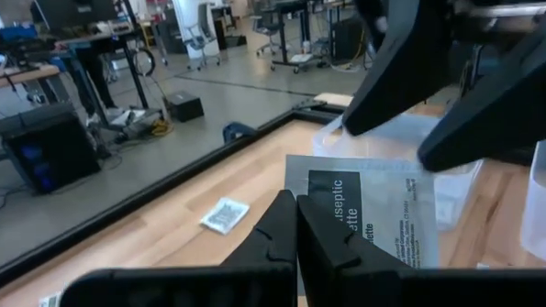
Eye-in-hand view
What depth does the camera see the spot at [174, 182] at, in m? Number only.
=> 0.50
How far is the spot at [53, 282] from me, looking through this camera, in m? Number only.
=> 0.35
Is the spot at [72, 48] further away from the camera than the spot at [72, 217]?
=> Yep.
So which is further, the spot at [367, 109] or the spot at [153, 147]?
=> spot at [153, 147]
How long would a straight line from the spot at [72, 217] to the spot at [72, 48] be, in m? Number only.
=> 1.51
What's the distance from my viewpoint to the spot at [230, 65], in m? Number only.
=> 5.20
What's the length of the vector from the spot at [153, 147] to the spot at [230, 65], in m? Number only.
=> 2.87
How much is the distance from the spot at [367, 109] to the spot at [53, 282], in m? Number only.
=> 0.41
